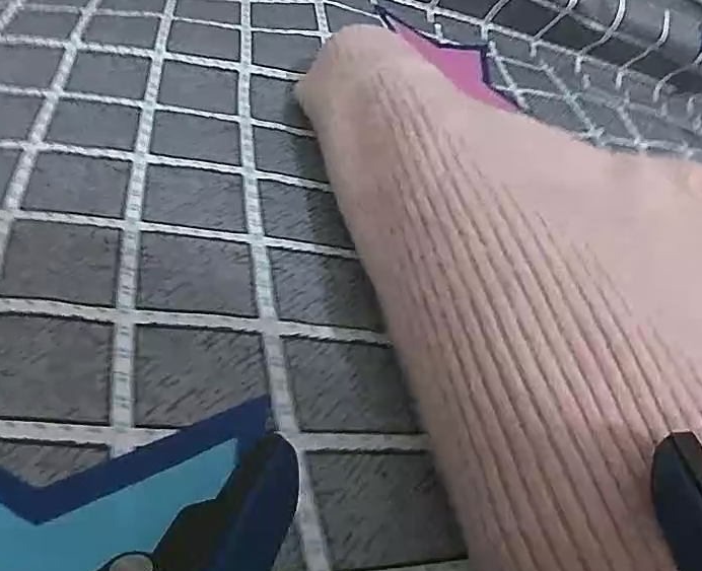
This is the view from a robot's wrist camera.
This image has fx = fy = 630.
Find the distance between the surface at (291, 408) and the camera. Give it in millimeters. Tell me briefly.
164 mm.

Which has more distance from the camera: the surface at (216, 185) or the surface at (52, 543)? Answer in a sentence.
The surface at (216, 185) lies farther out.

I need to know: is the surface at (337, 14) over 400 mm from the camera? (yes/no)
no

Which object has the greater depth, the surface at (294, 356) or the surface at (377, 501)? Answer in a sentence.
I'd go with the surface at (294, 356).

